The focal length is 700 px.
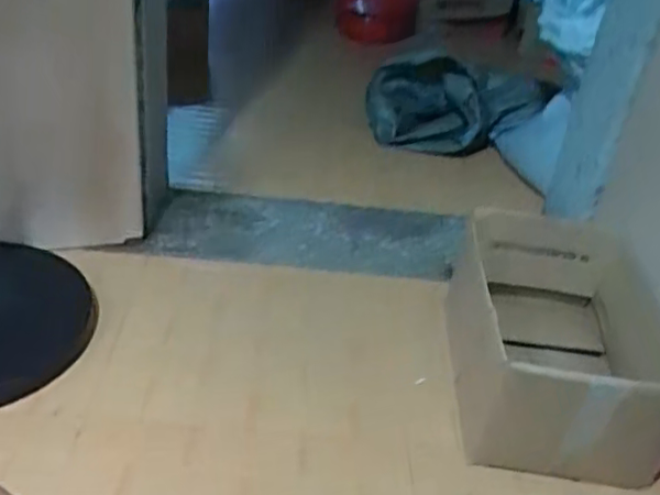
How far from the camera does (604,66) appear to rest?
1.37 m

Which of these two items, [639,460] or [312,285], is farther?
[312,285]

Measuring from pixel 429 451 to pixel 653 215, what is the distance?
1.895 feet

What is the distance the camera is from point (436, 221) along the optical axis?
1592 millimetres

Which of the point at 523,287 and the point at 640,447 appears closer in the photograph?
the point at 640,447

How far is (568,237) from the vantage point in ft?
4.09

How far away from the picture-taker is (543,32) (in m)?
1.59

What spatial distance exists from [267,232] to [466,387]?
567 mm

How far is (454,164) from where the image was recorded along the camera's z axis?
2.00 m

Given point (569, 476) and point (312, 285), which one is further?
point (312, 285)

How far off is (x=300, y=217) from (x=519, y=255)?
1.581 feet

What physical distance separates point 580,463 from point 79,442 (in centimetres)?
73.9

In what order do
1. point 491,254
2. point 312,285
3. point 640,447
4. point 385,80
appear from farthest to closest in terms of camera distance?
point 385,80, point 312,285, point 491,254, point 640,447

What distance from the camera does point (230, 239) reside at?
147.8 cm

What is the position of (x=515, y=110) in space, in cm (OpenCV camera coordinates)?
(48.7, -36.0, 184.3)

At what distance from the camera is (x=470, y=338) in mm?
1170

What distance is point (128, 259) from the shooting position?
1382mm

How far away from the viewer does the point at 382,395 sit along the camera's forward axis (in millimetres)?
1149

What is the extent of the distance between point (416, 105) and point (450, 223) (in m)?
0.40

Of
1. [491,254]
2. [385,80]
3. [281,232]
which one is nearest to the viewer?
[491,254]

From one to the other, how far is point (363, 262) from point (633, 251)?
57.3 centimetres

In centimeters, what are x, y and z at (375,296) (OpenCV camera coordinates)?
(8.7, 9.3, 133.1)

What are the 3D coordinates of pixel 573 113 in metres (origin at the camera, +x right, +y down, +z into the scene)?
(0.519, -0.285, 1.495)
